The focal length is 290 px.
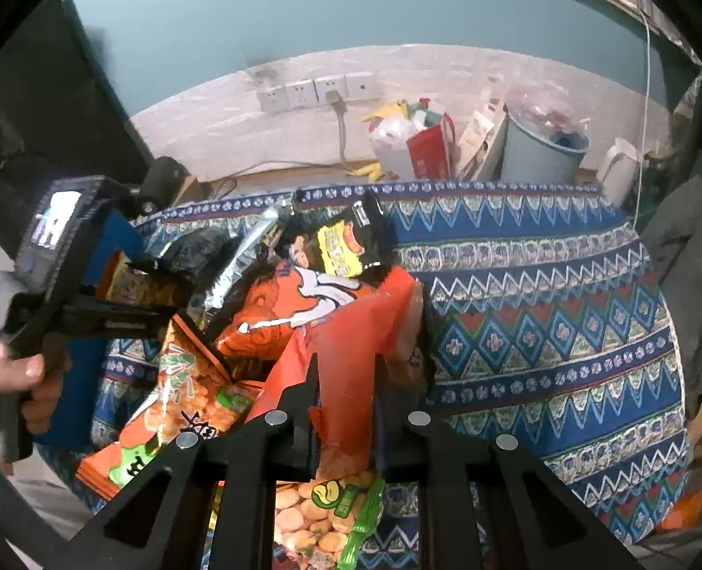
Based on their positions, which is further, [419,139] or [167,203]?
[167,203]

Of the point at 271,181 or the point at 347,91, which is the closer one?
the point at 347,91

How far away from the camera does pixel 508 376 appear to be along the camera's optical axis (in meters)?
0.203

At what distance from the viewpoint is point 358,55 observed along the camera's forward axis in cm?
57.4

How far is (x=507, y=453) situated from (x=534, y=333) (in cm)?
19.5

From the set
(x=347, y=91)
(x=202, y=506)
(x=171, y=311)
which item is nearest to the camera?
(x=202, y=506)

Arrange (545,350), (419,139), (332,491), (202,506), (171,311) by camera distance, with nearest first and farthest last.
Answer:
(202,506), (332,491), (545,350), (171,311), (419,139)

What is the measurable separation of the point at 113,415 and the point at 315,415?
267mm

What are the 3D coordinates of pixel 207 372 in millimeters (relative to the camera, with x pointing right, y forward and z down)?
(-87, 154, 53)

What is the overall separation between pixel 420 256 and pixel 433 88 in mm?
646

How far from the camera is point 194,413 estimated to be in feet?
0.462

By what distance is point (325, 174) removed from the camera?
2.977 ft

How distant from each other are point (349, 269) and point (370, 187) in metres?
0.114

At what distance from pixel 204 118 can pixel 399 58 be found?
61.6 cm

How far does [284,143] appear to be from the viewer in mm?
834

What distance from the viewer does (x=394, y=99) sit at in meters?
0.681

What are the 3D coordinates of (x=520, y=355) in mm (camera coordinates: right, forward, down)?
(143, 209, 58)

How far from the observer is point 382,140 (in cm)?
59.0

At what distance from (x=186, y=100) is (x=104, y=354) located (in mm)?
813

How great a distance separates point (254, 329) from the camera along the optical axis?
0.169 m

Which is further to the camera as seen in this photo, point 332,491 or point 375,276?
point 375,276

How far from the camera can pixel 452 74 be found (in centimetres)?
58.3

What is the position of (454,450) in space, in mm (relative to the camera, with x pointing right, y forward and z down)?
(27, 63, 43)
